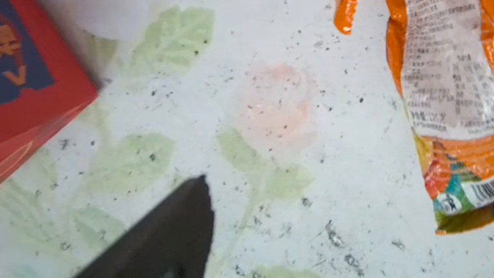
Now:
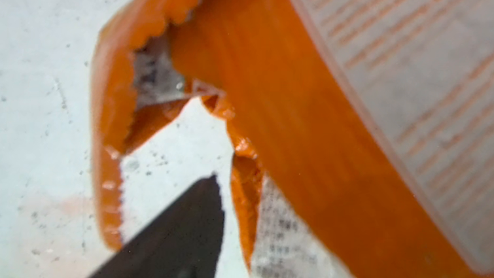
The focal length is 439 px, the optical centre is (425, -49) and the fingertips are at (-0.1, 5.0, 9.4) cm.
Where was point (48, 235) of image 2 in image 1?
[259, 94]
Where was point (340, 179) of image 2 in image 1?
out of view
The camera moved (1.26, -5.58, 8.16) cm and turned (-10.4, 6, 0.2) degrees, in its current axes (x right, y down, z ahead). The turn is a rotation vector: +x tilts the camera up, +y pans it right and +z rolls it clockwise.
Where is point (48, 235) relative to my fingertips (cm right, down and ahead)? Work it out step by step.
In image 1: (259, 94)
Lens distortion: small
Corrected for the turn = (259, 94) rotated by (10.4, -6, -0.2) degrees = (213, 15)
Shift in y = 15 − 235 = -220 px
Pixels from centre = 15 − (-49) = 64 px
Depth = (focal length × move down − pixels from centre × move ahead) ÷ shift = (439 × (-5.58) − 64 × 8.16) ÷ (-220) = (-2449.62 − 522.24) ÷ (-220) = -2971.86 ÷ (-220) = 13.5 cm
Right of the camera ≈ -11.6 cm
Down from the camera ≈ 8.2 cm
Offset = (right, down, depth) − fingertips = (-11.6, 8.2, 13.5) − (-0.1, 5.0, 9.4) = (-11.5, 3.2, 4.1) cm
Between the fingers? no
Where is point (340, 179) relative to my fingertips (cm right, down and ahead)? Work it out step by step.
In image 1: out of view, so can't triangulate
Depth ≈ 6.2 cm
Right of the camera ≈ -1.2 cm
Down from the camera ≈ 3.0 cm
Offset = (right, down, depth) − fingertips = (-1.2, 3.0, 6.2) − (-0.1, 5.0, 9.4) = (-1.1, -2.0, -3.2) cm
Between the fingers? no
